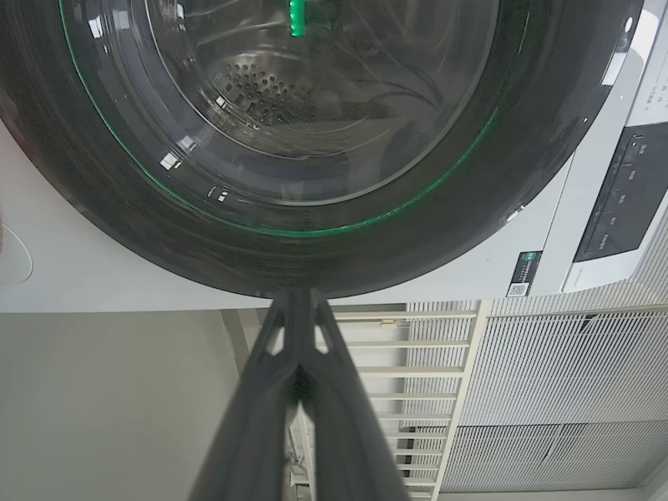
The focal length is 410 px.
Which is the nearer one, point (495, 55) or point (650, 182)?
point (495, 55)

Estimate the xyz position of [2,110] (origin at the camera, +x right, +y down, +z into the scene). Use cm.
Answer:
(-25.6, -10.8, 28.4)

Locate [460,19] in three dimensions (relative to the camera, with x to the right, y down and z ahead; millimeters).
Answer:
(96, -175, 306)

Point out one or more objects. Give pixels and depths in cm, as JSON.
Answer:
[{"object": "dark control panel", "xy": [637, 189], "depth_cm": 40.8}, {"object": "perforated drum", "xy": [265, 93], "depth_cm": 35.7}]

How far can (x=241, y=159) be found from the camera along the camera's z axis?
37.4cm

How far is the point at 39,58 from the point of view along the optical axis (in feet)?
0.877

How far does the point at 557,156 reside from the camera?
0.325m

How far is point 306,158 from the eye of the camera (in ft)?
1.236

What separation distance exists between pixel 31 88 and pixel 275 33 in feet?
0.640

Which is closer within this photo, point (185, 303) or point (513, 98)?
point (513, 98)

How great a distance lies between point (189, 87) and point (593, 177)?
1.241 ft

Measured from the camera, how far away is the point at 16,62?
0.266 metres

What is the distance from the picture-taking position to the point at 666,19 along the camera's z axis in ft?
1.013

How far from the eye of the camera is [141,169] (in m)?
0.332

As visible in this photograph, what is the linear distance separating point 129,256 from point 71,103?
17.7 centimetres

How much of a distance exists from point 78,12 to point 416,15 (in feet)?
0.824

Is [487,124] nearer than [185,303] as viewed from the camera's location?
Yes

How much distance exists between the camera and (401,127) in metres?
0.357
